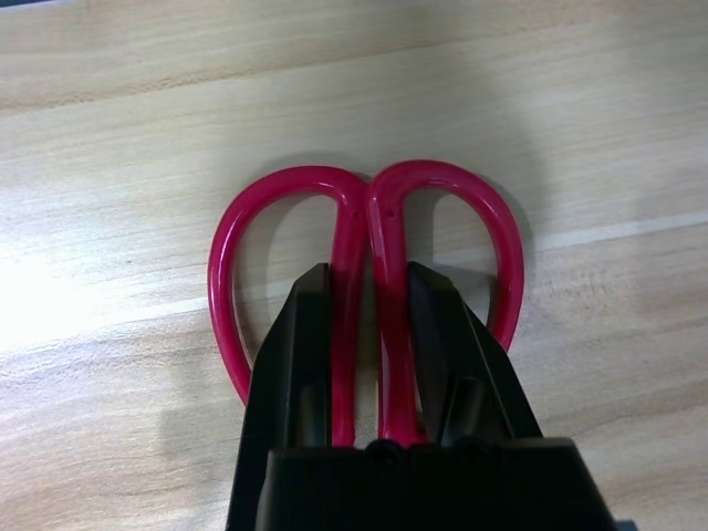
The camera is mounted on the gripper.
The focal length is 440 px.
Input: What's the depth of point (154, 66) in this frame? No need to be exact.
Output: 5 inches
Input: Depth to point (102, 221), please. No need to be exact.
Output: 5 inches
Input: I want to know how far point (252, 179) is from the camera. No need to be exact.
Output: 5 inches
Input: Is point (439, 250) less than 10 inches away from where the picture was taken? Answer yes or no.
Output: yes
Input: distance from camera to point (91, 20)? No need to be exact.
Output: 5 inches
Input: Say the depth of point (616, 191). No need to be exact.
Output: 6 inches
